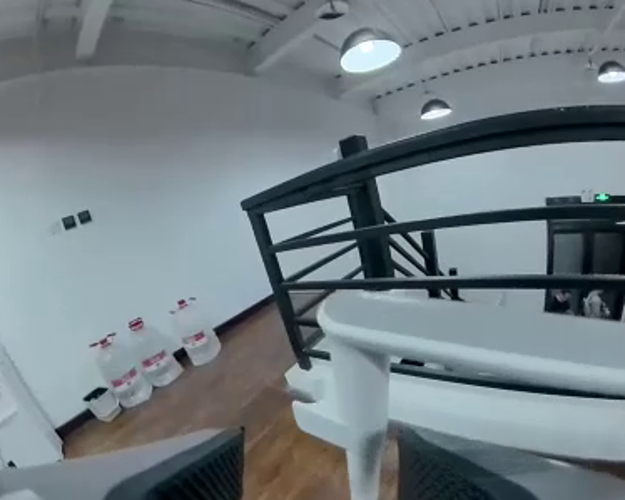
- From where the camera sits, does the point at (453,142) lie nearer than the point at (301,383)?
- Yes.
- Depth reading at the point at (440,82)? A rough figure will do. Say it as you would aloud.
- Four hundred seventy-four centimetres.
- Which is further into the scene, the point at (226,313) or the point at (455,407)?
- The point at (226,313).
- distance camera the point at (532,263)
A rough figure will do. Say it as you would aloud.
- Four hundred forty centimetres.
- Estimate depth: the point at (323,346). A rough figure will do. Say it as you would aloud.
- One hundred thirty-five centimetres.
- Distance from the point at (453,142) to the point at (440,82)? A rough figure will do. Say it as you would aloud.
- Five hundred eighty centimetres.
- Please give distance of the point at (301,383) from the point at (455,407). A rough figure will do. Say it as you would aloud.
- Seventy-seven centimetres.
